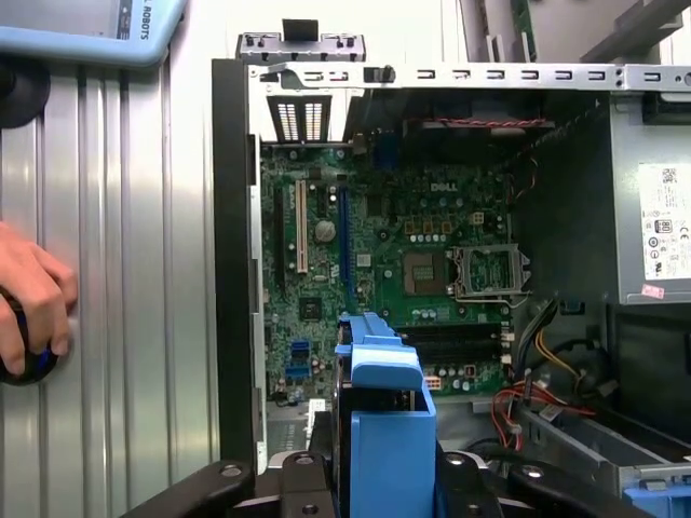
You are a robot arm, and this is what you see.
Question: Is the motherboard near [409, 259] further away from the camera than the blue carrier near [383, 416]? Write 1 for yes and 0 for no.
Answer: 1

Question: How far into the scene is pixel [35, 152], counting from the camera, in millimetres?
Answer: 406 millimetres

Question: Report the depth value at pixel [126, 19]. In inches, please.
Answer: 15.2 inches

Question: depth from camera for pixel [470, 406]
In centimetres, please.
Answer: 42.1 centimetres

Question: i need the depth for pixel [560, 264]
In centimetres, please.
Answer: 34.4 centimetres

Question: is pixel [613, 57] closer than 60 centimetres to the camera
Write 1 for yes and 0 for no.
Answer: 1

